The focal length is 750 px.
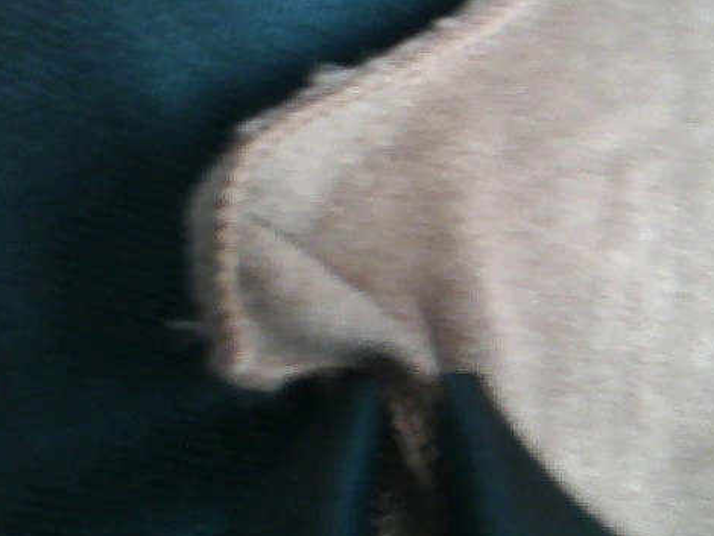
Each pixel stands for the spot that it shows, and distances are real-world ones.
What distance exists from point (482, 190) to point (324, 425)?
47 millimetres

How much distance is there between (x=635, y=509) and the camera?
0.483 feet

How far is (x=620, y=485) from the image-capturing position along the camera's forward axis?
145mm

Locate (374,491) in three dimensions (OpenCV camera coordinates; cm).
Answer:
(0.3, 3.3, 11.2)

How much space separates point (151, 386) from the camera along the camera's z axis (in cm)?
10.2

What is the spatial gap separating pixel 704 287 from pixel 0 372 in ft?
0.414

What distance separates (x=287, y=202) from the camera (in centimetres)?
10.2

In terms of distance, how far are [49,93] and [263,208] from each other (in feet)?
0.096

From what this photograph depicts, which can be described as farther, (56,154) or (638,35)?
(638,35)

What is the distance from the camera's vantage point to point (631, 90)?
0.447ft

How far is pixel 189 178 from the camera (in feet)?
0.337

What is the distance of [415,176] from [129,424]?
2.10 inches

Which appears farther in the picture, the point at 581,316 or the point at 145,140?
the point at 581,316

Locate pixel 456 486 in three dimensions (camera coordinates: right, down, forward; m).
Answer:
(0.013, 0.028, 0.098)

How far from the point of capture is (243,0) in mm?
103

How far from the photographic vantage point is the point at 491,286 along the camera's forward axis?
123mm

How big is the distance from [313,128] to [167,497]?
2.11 inches

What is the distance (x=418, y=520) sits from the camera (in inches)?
4.27

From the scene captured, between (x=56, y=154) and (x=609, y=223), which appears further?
(x=609, y=223)

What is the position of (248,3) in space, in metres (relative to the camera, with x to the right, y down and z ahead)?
(-0.015, -0.037, 0.104)

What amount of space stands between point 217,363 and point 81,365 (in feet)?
0.055
